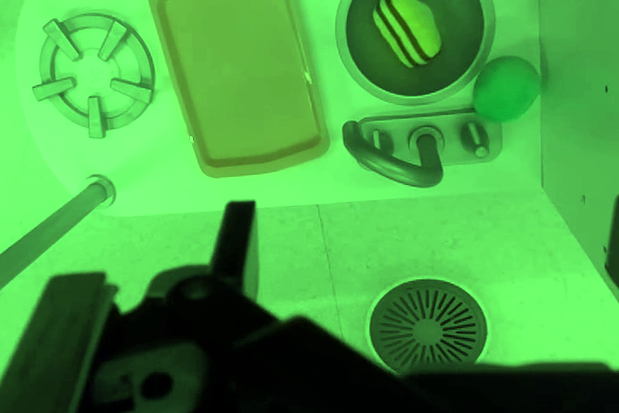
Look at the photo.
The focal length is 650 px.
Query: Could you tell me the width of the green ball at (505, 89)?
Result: 61 millimeters
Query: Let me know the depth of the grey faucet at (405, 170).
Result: 568 millimeters
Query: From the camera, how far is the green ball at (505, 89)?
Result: 646 millimeters
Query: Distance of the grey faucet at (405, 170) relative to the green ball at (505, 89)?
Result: 156 millimeters
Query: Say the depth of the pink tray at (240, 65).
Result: 701 millimeters
